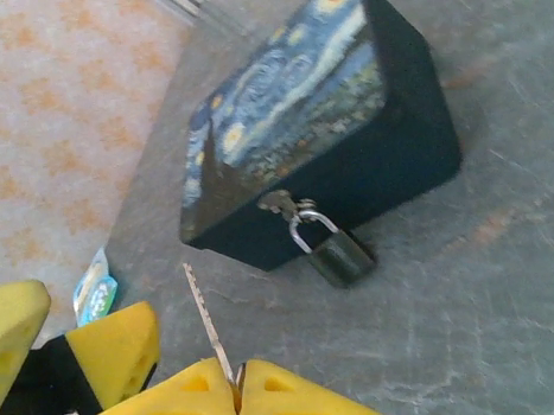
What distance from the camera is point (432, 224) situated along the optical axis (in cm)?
26.1

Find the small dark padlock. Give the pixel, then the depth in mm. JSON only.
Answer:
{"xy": [342, 257], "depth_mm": 273}

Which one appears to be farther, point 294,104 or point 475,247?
point 294,104

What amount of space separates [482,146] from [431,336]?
104 millimetres

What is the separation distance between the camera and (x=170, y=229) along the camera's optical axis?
0.507 metres

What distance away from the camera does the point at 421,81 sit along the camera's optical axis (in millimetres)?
260

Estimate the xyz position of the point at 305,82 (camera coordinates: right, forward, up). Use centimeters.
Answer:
(1.6, 26.8, 7.2)

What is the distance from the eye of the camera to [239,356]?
1.114 feet

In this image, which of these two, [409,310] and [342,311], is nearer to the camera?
[409,310]

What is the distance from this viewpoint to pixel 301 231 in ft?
0.926

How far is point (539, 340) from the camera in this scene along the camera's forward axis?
200 mm

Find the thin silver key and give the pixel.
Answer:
(208, 329)

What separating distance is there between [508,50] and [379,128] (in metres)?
0.104

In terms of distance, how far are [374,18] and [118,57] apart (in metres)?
0.589

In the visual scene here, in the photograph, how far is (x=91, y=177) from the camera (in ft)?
2.324

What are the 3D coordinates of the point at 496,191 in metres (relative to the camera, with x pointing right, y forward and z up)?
(0.110, 0.240, 0.008)

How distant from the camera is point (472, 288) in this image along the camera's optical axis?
230 mm

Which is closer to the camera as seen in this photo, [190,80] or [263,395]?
[263,395]

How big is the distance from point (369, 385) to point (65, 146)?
60.1 centimetres
